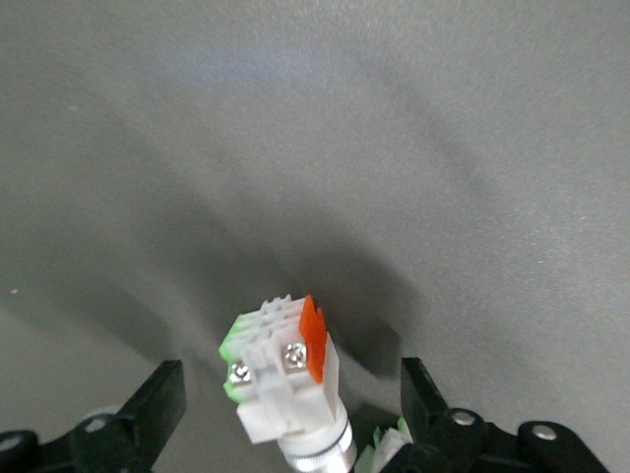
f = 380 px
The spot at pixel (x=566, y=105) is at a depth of 12 cm.
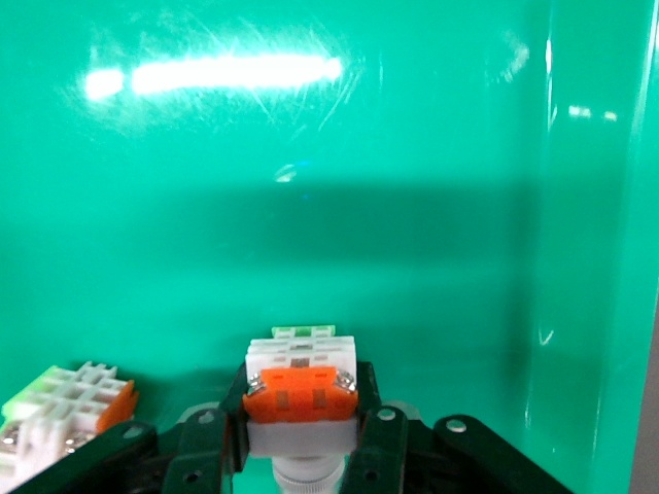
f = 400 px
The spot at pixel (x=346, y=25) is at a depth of 13 cm.
